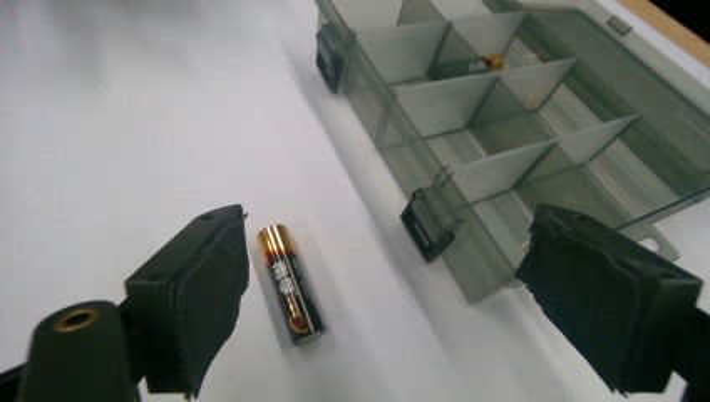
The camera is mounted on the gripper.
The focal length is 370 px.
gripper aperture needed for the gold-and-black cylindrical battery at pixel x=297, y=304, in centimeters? 1.2 centimeters.
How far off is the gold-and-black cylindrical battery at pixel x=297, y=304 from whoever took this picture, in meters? 0.142 meters.
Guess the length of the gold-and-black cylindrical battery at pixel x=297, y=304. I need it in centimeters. 5.1 centimeters.
